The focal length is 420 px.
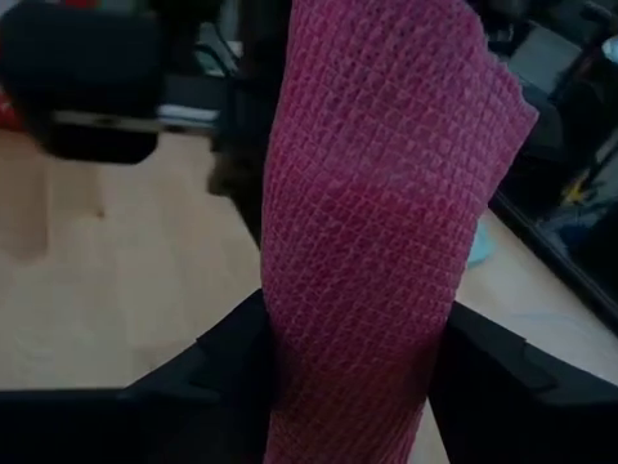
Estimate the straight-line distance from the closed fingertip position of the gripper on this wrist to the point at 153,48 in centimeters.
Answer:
8.4

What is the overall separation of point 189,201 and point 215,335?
1.085 ft

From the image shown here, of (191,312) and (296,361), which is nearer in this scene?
(296,361)

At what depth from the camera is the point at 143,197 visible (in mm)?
373

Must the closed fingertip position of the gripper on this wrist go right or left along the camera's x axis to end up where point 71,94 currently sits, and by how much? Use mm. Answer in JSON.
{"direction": "left", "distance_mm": 69}

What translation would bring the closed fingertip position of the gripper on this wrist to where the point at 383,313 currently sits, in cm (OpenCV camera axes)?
(0.4, -0.4, -3.1)

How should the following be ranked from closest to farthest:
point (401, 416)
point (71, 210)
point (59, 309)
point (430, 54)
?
point (430, 54) → point (401, 416) → point (59, 309) → point (71, 210)

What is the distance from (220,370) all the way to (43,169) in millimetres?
375

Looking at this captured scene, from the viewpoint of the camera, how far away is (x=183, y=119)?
0.133 metres

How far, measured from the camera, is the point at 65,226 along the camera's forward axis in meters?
0.322

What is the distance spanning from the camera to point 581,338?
427 mm

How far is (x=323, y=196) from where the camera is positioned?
0.073 m

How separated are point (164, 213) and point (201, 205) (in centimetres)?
3.6

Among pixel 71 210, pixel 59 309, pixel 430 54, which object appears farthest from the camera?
pixel 71 210

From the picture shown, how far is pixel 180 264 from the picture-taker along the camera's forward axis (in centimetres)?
33.1

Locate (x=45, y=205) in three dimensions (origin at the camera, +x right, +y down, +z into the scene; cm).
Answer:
(-21.0, -2.1, 33.1)

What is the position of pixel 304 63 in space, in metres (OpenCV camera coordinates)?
(-0.001, -0.029, 0.072)

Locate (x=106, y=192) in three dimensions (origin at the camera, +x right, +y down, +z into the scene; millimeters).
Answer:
(-177, -34, 364)

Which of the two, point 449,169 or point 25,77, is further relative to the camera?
point 25,77

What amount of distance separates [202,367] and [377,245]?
3.5 cm

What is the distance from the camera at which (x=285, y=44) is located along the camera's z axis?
12.8 cm

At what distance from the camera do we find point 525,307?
435 mm

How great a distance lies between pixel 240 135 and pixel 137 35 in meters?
0.037

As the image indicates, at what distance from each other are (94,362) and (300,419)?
0.214 m

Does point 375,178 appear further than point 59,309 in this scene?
No

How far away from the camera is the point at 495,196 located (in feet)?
1.858

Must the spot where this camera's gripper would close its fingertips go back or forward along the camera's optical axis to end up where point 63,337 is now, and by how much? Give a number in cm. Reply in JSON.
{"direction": "forward", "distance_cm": 15.1}
